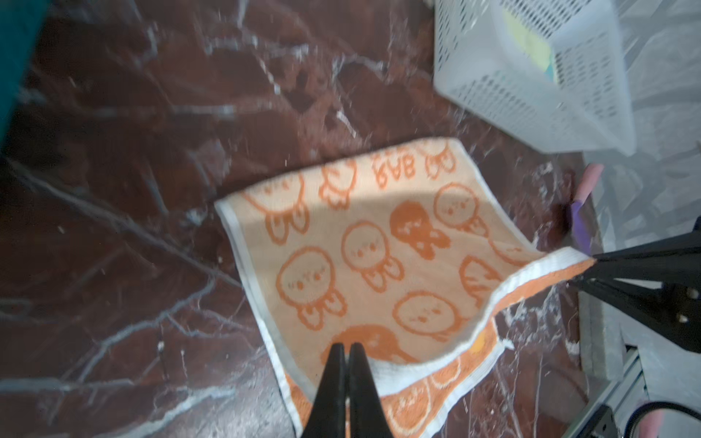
Depth reading at pixel (406, 62)? Use cm. Return JSON.
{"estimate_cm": 29.9}
Which of pixel (373, 399) and pixel (544, 133) is at the greater distance from the camera? Return JSON.
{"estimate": "pixel (544, 133)"}
Need depth of pixel (368, 166) from the camera. Use cm. Return JSON.
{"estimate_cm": 24.2}
What's the z-distance of pixel (290, 157) from the camera? Use cm. Return JSON.
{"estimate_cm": 21.2}
At what distance from the camera does pixel (460, 68) appear? Use cm. Return JSON.
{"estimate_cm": 27.0}
So how far away from us is pixel (518, 178) in this picture? Use cm. Return JSON.
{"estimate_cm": 39.3}
